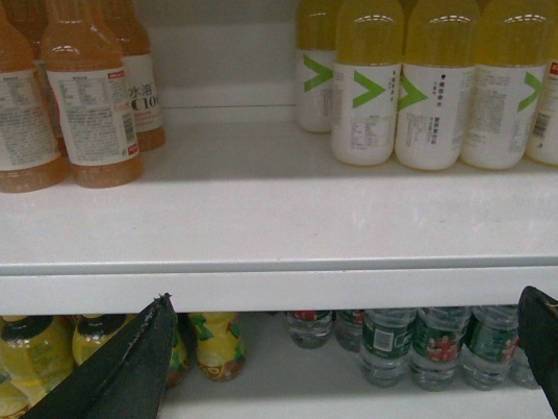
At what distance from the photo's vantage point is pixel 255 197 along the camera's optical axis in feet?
1.230

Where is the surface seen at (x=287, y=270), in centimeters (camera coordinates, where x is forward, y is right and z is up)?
(28.7, 0.6, -4.2)

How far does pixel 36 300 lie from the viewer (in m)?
0.290

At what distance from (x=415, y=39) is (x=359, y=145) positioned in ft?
0.348

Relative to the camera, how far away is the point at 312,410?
1.693 ft

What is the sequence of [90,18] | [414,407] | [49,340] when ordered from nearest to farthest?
[90,18] → [49,340] → [414,407]

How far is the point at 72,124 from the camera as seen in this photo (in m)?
0.373

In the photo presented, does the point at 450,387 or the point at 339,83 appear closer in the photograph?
the point at 339,83

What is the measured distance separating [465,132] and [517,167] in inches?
2.69

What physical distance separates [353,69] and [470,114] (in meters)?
0.122

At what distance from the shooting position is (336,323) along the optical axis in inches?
23.71

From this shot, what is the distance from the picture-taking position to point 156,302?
0.095 metres

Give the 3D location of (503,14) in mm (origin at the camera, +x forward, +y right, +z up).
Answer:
(352, 192, 168)

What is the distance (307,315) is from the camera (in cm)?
56.7

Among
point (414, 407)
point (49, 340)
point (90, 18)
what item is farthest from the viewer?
point (414, 407)

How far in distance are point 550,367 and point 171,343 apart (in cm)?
8.5

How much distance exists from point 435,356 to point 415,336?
1.31 inches

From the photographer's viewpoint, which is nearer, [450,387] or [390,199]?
[390,199]

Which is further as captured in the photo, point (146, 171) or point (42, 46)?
point (146, 171)

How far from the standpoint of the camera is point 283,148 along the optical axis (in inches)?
19.07

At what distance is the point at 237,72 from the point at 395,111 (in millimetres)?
240

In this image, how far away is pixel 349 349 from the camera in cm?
59.4

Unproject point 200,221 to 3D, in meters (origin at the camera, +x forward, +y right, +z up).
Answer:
(0.340, -0.063, -0.010)
